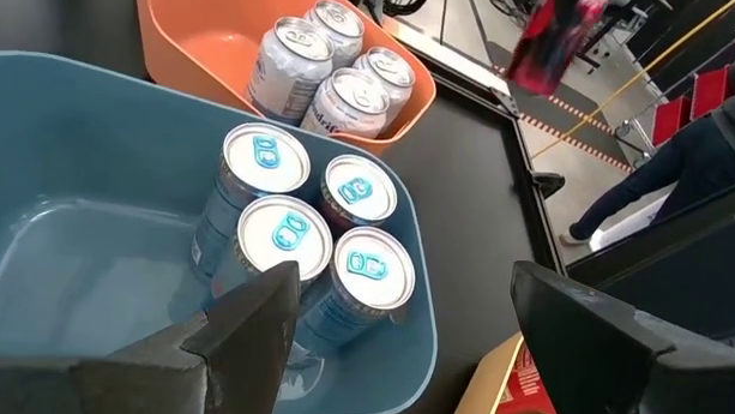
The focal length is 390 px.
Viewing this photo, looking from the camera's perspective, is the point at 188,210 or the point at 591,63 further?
the point at 591,63

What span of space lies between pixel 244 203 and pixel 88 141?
128mm

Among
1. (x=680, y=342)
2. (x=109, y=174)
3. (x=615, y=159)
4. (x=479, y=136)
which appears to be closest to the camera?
(x=680, y=342)

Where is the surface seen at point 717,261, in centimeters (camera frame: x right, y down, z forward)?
(95.8, 14.8, 105.0)

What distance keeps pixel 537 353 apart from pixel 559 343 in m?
0.011

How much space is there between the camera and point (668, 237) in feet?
3.822

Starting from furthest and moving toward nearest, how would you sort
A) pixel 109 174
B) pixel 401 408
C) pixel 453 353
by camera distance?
pixel 453 353 > pixel 109 174 > pixel 401 408

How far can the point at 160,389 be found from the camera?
0.158 feet

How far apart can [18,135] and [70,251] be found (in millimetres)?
83

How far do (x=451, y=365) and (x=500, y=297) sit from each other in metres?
0.126

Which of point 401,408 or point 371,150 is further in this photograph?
point 371,150

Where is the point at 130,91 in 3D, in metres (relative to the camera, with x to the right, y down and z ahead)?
(-0.147, -0.071, 0.240)

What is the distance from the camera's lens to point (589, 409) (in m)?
0.074

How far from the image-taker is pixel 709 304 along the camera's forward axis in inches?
45.01

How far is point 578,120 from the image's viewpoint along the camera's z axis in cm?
328.4

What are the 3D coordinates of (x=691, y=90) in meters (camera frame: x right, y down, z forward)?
(2.634, -0.946, 3.137)

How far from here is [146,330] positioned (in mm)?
265

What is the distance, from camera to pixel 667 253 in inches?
43.29

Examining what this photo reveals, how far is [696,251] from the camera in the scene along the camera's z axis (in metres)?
1.056

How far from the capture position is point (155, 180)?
291 millimetres

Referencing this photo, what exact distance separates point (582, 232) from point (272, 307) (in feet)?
7.768

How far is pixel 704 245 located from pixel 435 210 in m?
0.991

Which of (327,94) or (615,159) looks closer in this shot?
(327,94)
